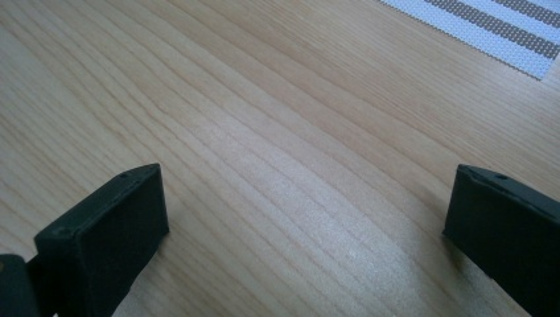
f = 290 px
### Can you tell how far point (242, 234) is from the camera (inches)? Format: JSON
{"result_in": 3.8}

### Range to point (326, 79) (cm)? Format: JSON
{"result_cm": 12.6}

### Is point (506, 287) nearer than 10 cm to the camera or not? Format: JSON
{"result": true}

